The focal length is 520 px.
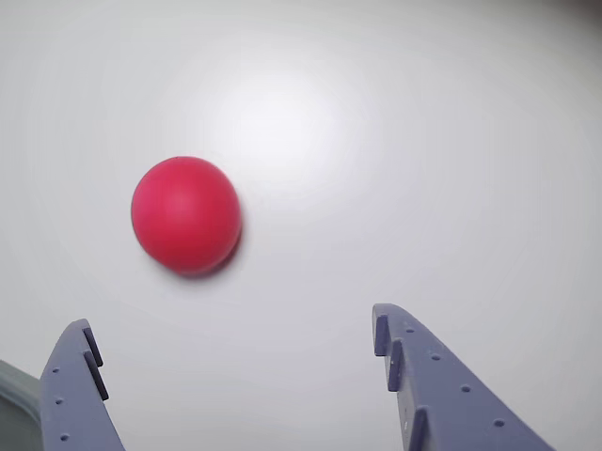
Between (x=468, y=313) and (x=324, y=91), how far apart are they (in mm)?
166

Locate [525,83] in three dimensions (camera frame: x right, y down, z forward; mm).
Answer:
(129, -97, 325)

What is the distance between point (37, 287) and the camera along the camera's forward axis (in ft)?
0.988

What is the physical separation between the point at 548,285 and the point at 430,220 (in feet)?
0.299

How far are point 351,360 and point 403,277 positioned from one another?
2.32 inches

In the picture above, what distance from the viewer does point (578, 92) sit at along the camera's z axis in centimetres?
32.6

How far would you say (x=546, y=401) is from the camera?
0.301 m

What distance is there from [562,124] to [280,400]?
262 millimetres

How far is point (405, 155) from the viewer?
316 mm

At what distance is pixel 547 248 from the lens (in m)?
0.312

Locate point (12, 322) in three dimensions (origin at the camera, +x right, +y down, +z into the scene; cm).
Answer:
(-23.9, 7.4, 29.7)

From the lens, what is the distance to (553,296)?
0.309 m

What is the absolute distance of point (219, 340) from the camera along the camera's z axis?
11.88 inches

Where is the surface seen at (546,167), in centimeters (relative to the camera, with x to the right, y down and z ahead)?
(13.8, -3.7, 31.8)

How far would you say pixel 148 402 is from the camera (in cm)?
29.6

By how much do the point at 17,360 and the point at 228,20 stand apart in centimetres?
29.2

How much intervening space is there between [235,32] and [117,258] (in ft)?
0.560

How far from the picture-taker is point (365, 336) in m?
0.305
